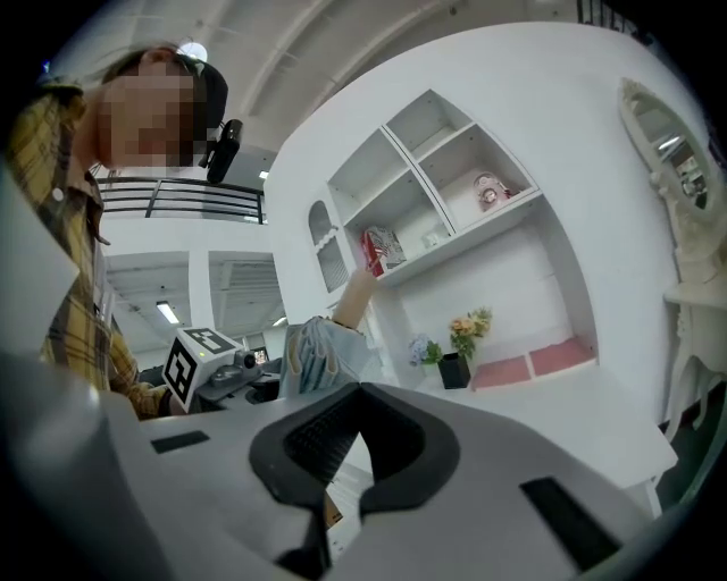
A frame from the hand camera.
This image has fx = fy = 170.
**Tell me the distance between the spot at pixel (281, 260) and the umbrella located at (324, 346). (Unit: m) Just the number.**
1.93

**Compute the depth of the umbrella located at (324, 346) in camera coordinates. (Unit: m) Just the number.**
0.12

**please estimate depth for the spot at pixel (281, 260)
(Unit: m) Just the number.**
1.78

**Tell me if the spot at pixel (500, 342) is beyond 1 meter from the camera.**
Nope

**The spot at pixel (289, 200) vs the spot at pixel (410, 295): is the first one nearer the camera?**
Nope

